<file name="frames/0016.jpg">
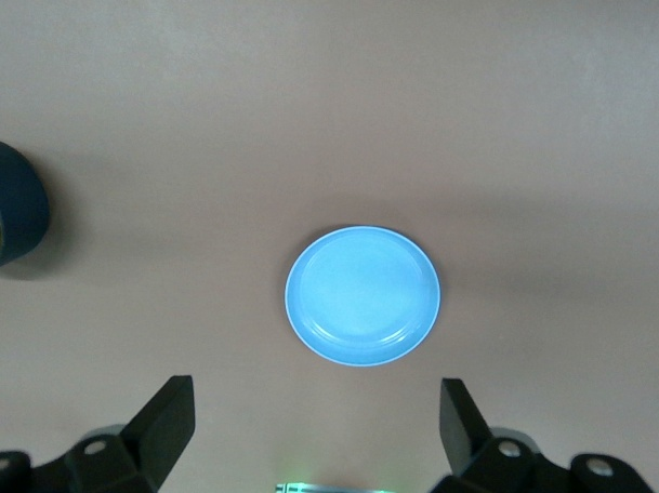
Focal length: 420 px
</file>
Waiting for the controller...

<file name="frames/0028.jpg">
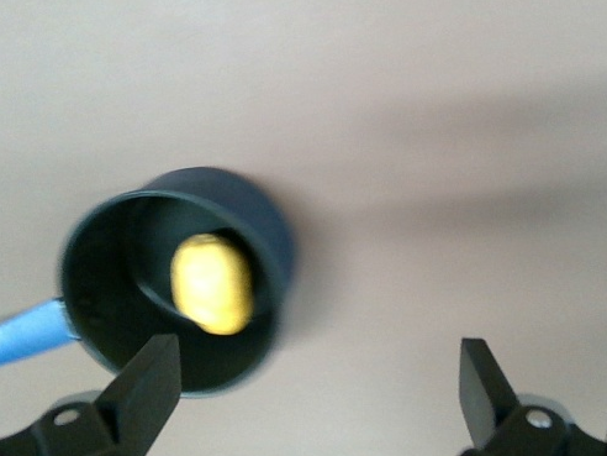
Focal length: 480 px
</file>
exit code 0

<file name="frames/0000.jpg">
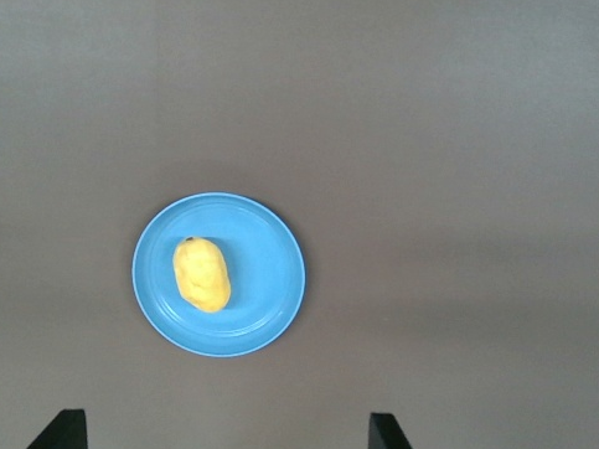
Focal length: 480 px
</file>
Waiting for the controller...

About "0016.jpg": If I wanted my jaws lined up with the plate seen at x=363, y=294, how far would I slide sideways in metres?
Right by 0.033 m
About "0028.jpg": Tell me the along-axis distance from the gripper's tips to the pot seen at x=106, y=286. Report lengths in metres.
0.228 m
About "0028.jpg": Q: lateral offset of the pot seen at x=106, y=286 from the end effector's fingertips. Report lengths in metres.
Left by 0.195 m
